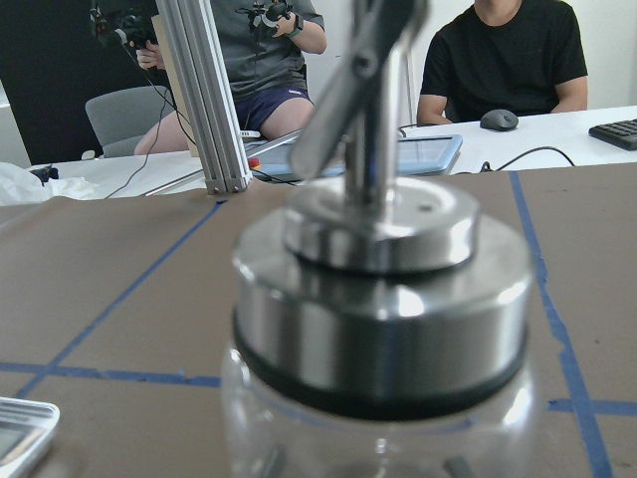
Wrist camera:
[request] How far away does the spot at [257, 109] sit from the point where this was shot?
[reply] 63.8 inches
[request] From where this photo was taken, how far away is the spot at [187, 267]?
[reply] 19.9 inches
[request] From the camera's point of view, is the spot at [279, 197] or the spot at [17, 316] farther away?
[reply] The spot at [279, 197]
